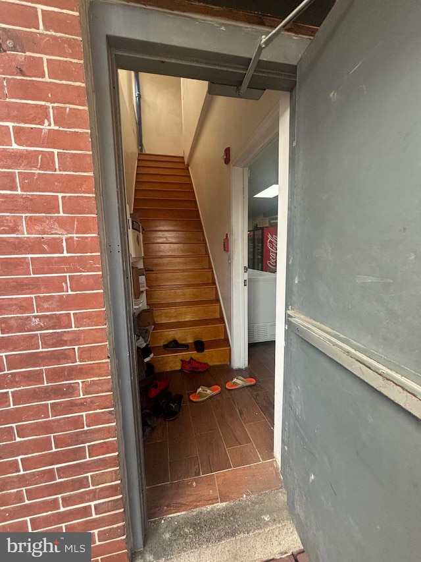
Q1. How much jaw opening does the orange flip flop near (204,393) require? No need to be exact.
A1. Approximately 10 centimeters.

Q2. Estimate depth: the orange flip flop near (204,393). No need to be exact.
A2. Approximately 197 centimeters.

